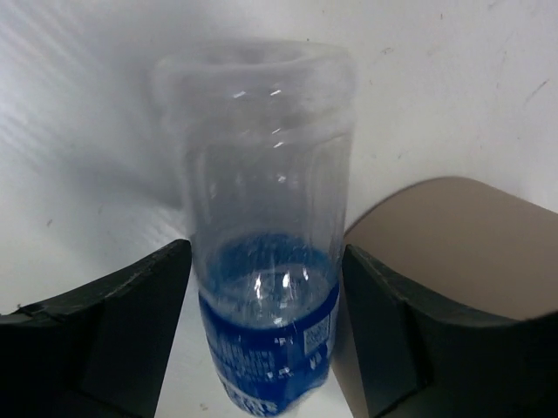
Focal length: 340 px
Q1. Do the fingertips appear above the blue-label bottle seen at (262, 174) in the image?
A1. No.

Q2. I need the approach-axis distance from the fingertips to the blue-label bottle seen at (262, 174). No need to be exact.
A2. 4 centimeters.

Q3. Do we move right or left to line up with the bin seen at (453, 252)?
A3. Right.

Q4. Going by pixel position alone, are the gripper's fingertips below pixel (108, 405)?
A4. No.

